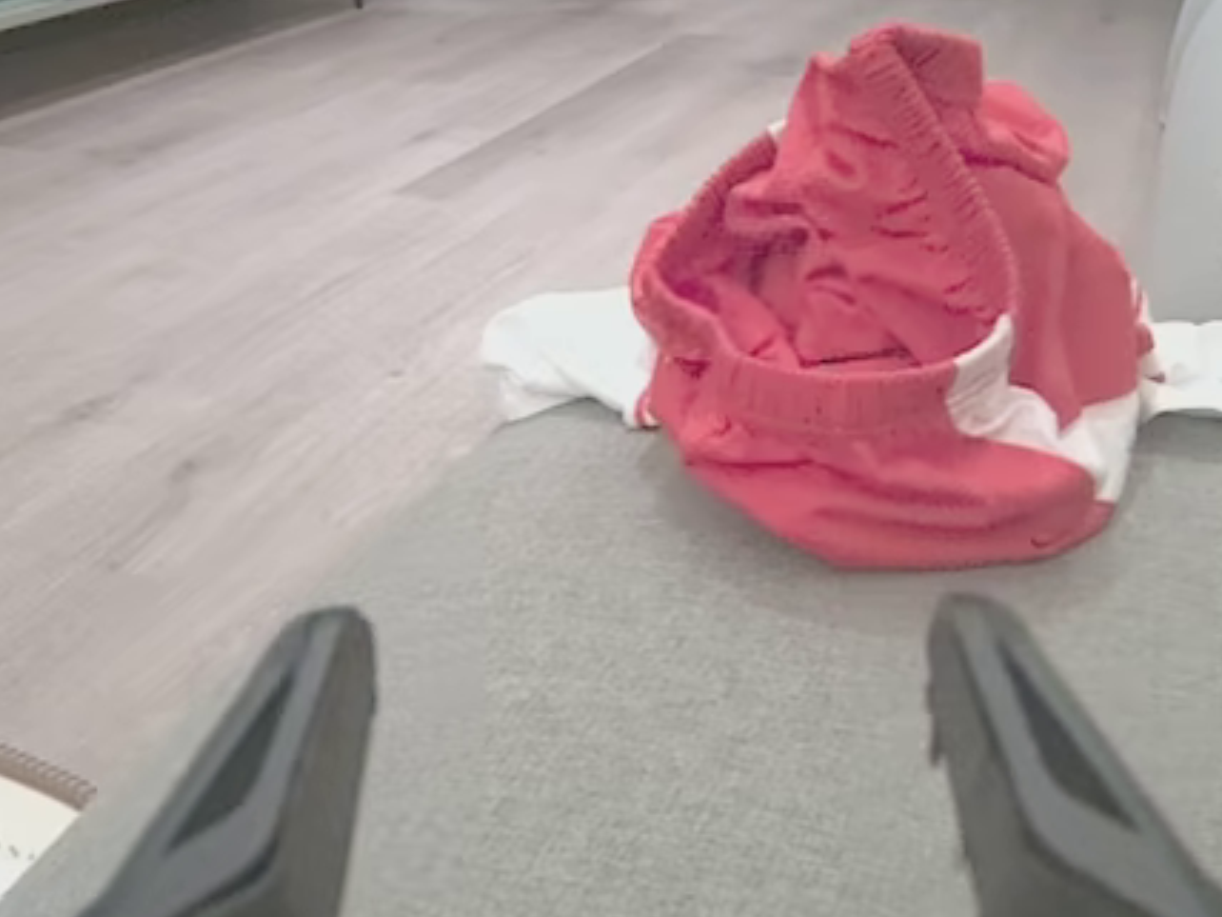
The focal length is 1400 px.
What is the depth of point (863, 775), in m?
0.304
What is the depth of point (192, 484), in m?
1.200
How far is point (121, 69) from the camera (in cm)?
256.7
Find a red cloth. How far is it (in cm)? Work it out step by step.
Location: (880, 244)
Endpoints: (746, 509), (1060, 189)
Apparent span = √((1060 − 746)² + (509 − 189)²) = 448 px
Real span ≈ 12.7 cm
Distance = focal length × real span / apparent span = 1400 × 12.7 / 448 = 39.7 cm
